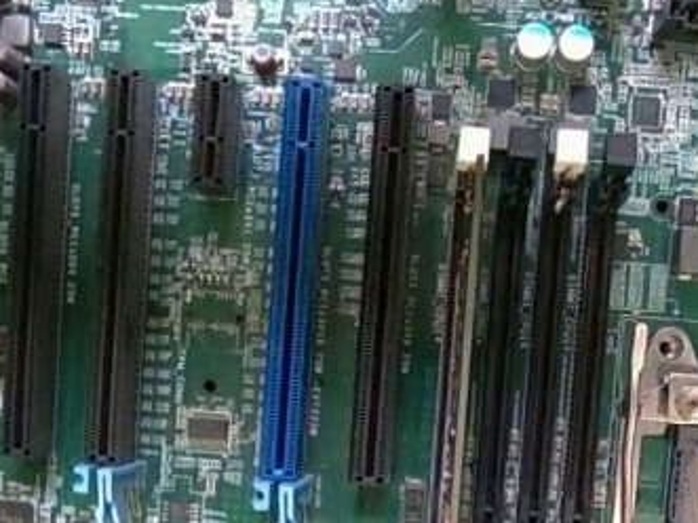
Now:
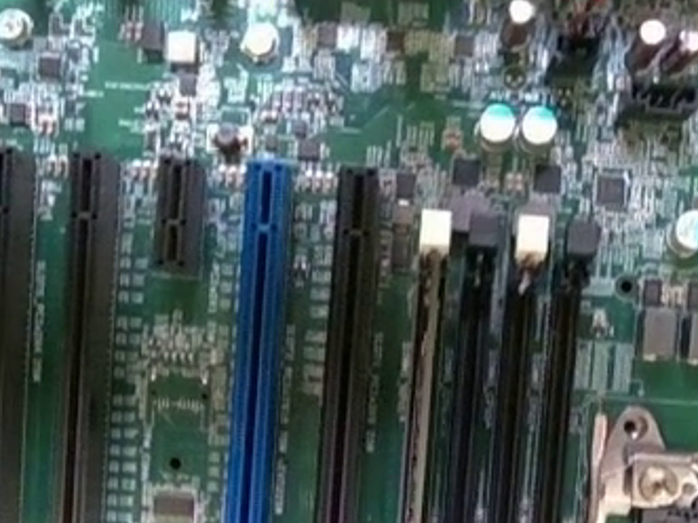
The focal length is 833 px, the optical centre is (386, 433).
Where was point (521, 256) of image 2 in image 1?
[560, 169]
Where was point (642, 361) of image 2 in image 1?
[677, 281]
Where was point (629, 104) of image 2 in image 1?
[666, 21]
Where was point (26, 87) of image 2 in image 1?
[61, 9]
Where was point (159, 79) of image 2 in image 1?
[195, 0]
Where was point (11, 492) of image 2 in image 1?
[46, 413]
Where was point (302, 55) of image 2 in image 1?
out of view
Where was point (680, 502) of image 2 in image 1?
out of view
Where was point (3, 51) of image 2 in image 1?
out of view
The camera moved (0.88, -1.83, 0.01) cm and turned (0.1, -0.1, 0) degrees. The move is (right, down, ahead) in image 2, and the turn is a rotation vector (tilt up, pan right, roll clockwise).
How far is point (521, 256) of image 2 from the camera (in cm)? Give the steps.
Match in image 1: (560, 169)
Lens distortion: small
Without the rotation = (560, 169) rotated by (-0.1, 0.1, 0) degrees = (561, 171)
Parallax in y = 171 - 256 = -85 px
Pixels from centre = 171 - 433 = -262 px
Depth = (focal length × move down - pixels from centre × move ahead) / parallax = (833 × (-1.83) - (-262) × 0.01) / (-85) = (-1524.39 - (-2.62)) / (-85) = -1521.77 / (-85) = 17.9 cm
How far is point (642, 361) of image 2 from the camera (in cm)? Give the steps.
Match in image 1: (677, 281)
Lens distortion: small
Without the rotation = (677, 281) rotated by (-0.1, 0.1, 0) degrees = (679, 282)
Parallax in y = 282 - 361 = -79 px
Pixels from centre = 282 - 433 = -151 px
Depth = (focal length × move down - pixels from centre × move ahead) / parallax = (833 × (-1.83) - (-151) × 0.01) / (-79) = (-1524.39 - (-1.51)) / (-79) = -1522.88 / (-79) = 19.3 cm
